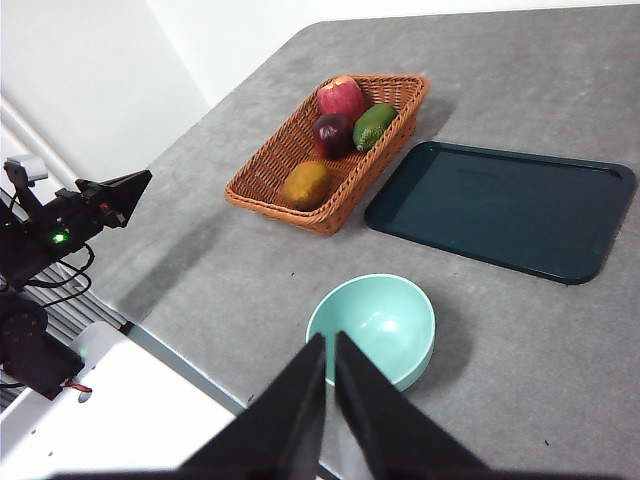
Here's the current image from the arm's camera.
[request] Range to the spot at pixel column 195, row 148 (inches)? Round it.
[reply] 34
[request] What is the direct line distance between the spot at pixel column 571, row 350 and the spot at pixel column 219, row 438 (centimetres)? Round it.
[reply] 39
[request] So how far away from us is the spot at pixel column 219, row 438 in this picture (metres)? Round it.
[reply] 0.07
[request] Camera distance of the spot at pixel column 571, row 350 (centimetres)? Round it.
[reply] 39
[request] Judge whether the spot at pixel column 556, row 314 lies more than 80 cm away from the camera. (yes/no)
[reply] no
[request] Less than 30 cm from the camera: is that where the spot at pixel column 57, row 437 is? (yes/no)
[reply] no
